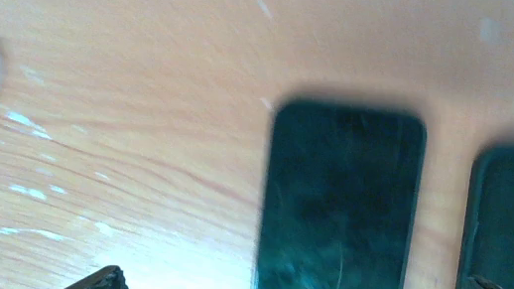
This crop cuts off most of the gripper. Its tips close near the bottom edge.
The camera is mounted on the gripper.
Query: Still short of the black phone near (335,244) after the jaws advance 0.045m straight ahead?
Result: yes
Query: Is the black phone near (335,244) left or right of the gripper, and by how much? Answer in a sentence.
Result: It comes to 0.020m to the right.
